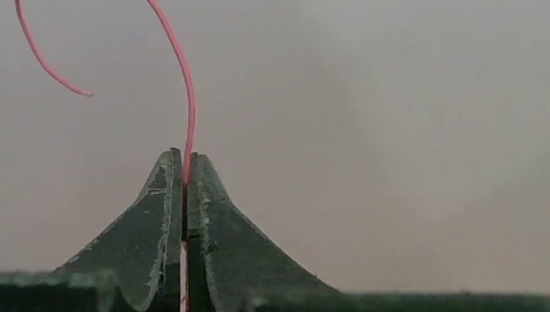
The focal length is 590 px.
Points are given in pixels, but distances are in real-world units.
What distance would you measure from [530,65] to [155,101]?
33.5 cm

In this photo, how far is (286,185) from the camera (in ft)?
1.836

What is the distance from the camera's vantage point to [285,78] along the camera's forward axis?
0.483 m

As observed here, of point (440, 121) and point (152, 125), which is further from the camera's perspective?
point (440, 121)

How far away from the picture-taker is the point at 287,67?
1.565ft

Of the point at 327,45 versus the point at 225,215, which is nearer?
the point at 225,215

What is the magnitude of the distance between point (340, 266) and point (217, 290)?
1.969 ft

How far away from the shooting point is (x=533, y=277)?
764mm

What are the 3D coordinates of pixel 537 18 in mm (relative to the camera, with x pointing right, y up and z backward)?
(219, 117, -519)

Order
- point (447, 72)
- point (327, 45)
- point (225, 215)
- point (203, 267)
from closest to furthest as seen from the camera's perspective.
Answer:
point (203, 267) → point (225, 215) → point (327, 45) → point (447, 72)

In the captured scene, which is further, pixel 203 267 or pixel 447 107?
pixel 447 107

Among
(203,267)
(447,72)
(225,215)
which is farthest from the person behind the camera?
(447,72)

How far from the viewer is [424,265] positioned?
693 mm

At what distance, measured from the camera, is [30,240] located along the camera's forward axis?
0.516 m

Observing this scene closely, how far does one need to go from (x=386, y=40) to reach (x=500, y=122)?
6.51 inches

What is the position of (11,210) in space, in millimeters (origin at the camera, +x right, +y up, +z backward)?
(-229, -49, -489)

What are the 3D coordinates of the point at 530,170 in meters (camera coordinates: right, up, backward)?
(0.256, -0.012, -0.639)

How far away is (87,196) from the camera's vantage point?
1.649ft

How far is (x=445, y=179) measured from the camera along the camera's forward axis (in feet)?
2.010

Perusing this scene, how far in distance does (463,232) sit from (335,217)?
6.32 inches

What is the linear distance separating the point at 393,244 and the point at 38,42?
1.396 feet

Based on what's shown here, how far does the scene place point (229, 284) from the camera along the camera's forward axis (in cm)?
7.4

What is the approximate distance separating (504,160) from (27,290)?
24.89 inches
